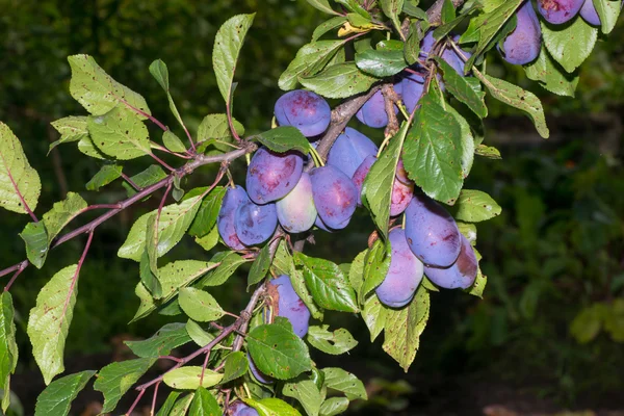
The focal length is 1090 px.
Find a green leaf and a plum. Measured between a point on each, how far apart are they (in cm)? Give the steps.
Green leaf: pixel (53, 320), depth ≈ 61.4 cm
Plum: pixel (399, 273), depth ≈ 60.9 cm
Offset in the image plane ≈ 19.7 cm
Depth offset = 61.4 − 60.9 = 0.5 cm
Straight-line distance = √(offset in the image plane² + depth offset²) = √(19.7² + 0.5²) = 19.7 cm
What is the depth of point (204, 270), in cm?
64.8
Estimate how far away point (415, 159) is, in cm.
55.2
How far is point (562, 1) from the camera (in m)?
0.621
